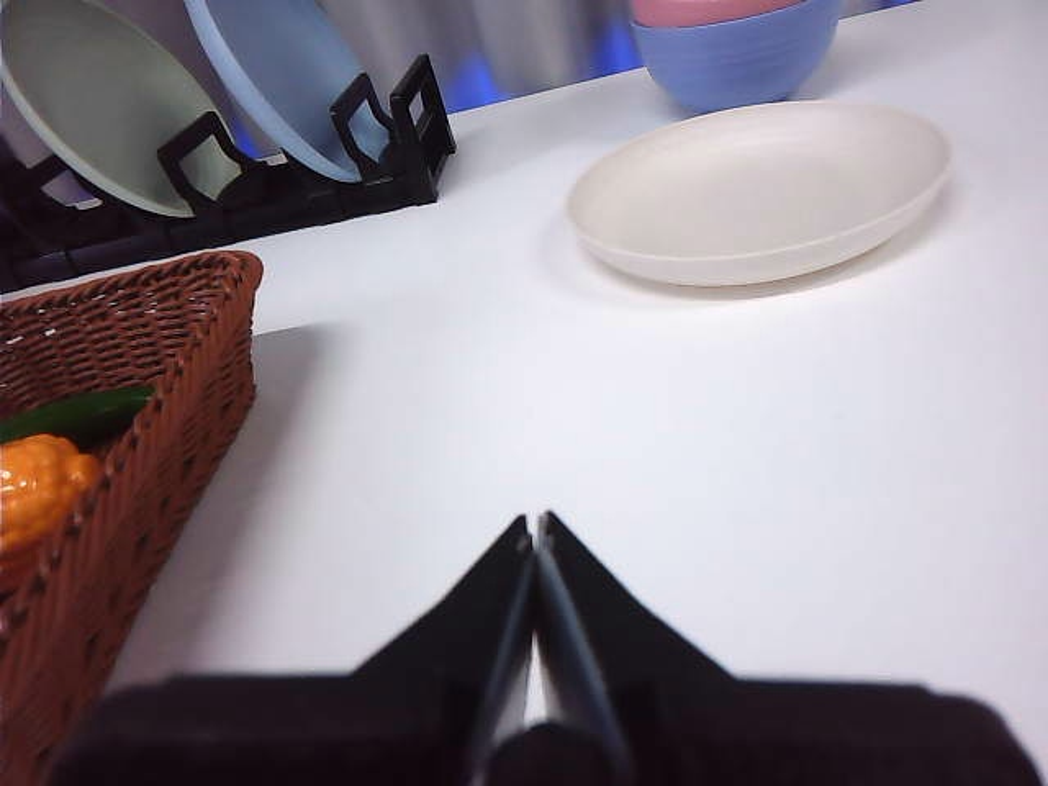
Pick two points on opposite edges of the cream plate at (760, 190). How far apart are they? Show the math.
True size ≈ 18.9 cm
Edge pixels: (569, 218), (948, 171)
Apparent size = sqrt((948 - 569)^2 + (218 - 171)^2) = 382 px
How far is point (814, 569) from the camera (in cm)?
23.0
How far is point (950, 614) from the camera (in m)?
0.209
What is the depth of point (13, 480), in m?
0.264
